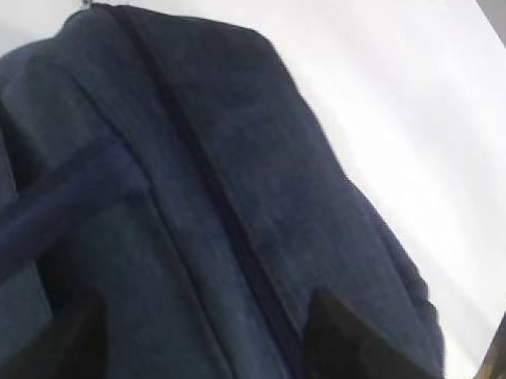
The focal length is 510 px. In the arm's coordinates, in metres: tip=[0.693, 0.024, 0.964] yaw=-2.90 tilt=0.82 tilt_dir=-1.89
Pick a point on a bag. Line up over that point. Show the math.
Bag: at (239, 215)
Where the gripper would land: (135, 342)
Gap right in the picture ≈ 0.026 m
Gap up in the picture ≈ 0.039 m
Picture right, in the arm's axes = (cos(yaw), sin(yaw)) = (cos(-2.90), sin(-2.90)) = (-0.971, -0.239)
Picture up, in the arm's axes = (-sin(yaw), cos(yaw)) = (0.239, -0.971)
Move = gap right × picture right + gap up × picture up = 0.026 × (-0.971, -0.239) + 0.039 × (0.239, -0.971) = (-0.016, -0.044) m
New position = tip + move = (0.693, 0.024) + (-0.016, -0.044) = (0.677, -0.020) m
Distance to move = √((-0.016)² + (-0.044)²) = 0.047 m
Lined up already (within 0.02 m)? 0.047 ≥ 0.02, so no
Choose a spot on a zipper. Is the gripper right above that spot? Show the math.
Zipper: at (285, 337)
Where the gripper would land: (135, 342)
Gap right in the picture ≈ 0.044 m
Gap up in the picture ≈ 0.002 m
Picture right, in the arm's axes = (cos(yaw), sin(yaw)) = (cos(-2.90), sin(-2.90)) = (-0.971, -0.239)
Picture up, in the arm's axes = (-sin(yaw), cos(yaw)) = (0.239, -0.971)
Move = gap right × picture right + gap up × picture up = 0.044 × (-0.971, -0.239) + 0.002 × (0.239, -0.971) = (-0.042, -0.012) m
New position = tip + move = (0.693, 0.024) + (-0.042, -0.012) = (0.651, 0.012) m
Distance to move = √((-0.042)² + (-0.012)²) = 0.044 m
Lined up (within 0.02 m)? 0.044 ≥ 0.02, so no
